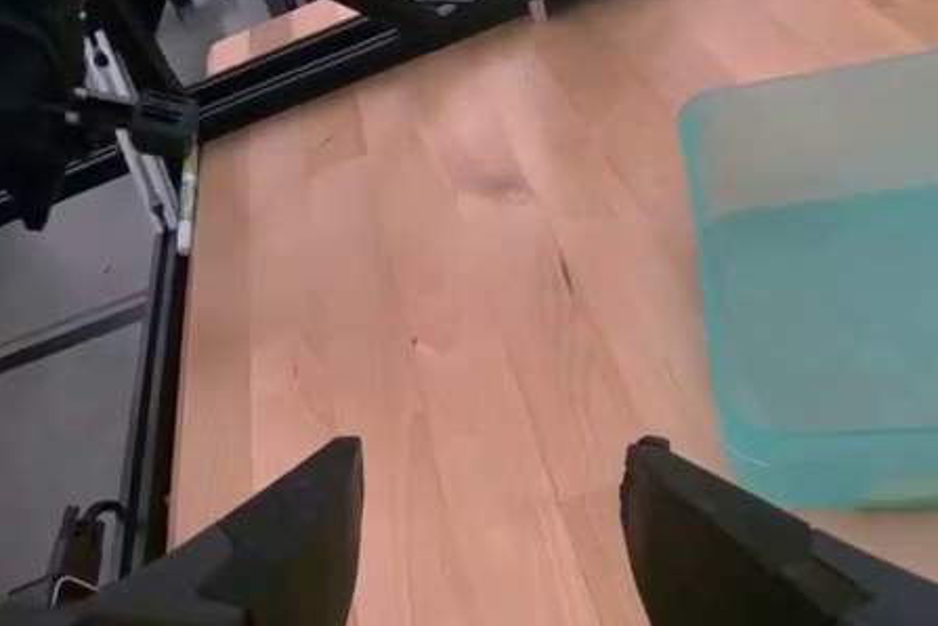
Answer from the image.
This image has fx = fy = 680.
Prompt: What is the distance between the camera and the green tray located at (918, 303) in centimeters? Round it. Just the number.
Response: 29

Prompt: left shift needed to align gripper with the green tray located at (918, 303)?
Response: No.

